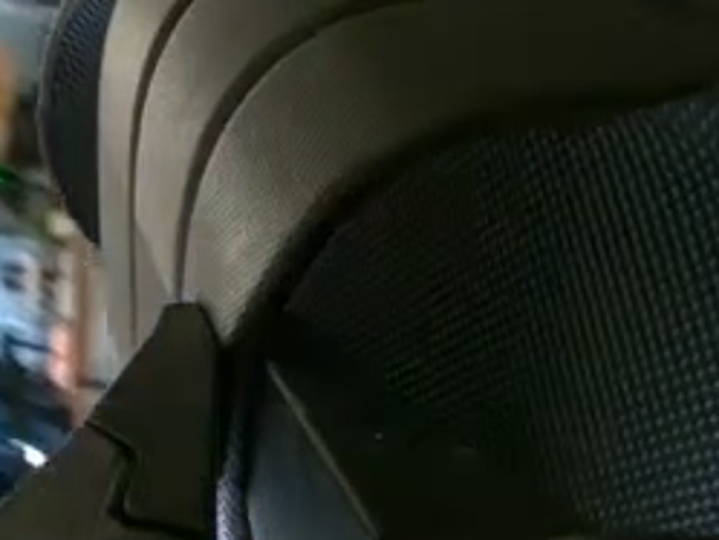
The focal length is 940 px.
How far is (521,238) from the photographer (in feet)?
0.32

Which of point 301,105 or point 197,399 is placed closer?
point 197,399

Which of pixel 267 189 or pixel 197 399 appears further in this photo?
pixel 267 189

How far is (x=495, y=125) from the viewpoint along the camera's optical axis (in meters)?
0.09

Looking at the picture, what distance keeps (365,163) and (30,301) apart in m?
3.97

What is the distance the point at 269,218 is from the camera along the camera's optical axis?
0.10 metres

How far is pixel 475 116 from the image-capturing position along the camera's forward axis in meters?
0.09

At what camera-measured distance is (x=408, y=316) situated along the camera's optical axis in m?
0.10

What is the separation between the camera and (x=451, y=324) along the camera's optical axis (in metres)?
0.10

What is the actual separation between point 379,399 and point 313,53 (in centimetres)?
4.5

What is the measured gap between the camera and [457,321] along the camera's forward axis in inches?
3.87

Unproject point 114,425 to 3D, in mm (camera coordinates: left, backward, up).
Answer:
(19, -73, -12)

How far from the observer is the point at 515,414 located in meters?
0.10

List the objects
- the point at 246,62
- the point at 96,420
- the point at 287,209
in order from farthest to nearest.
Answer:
1. the point at 246,62
2. the point at 287,209
3. the point at 96,420

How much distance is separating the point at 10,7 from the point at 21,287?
119.7 centimetres

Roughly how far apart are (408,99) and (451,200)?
1.1cm

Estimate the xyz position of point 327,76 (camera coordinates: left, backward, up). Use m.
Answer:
(0.004, -0.105, 0.022)

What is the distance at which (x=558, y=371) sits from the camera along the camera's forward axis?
0.327 ft

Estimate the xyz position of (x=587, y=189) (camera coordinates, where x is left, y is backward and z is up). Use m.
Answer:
(-0.021, -0.094, 0.008)

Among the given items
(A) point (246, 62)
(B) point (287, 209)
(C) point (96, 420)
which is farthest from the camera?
(A) point (246, 62)

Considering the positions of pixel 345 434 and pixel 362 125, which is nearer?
pixel 345 434

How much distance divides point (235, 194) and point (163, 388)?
0.099ft

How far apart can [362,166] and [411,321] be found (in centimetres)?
1.7
